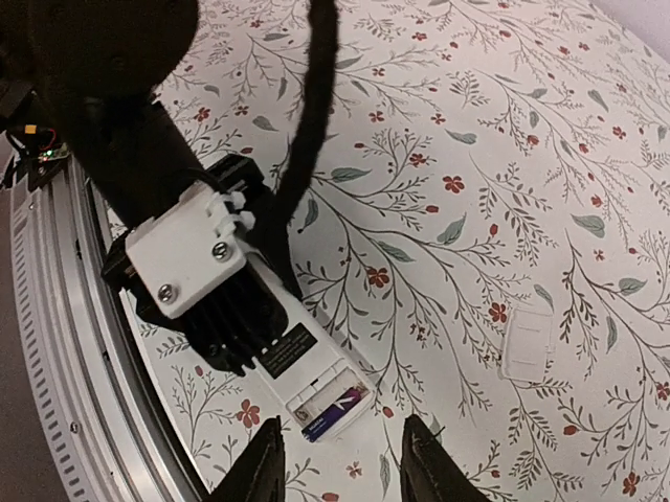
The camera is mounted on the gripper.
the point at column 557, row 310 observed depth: 22.0 cm
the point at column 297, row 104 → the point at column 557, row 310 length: 28.4 cm
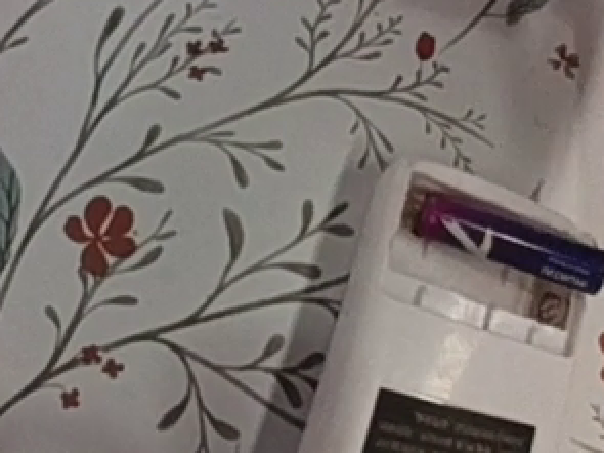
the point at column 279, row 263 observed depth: 14.8 cm
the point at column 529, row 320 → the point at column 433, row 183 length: 3.6 cm
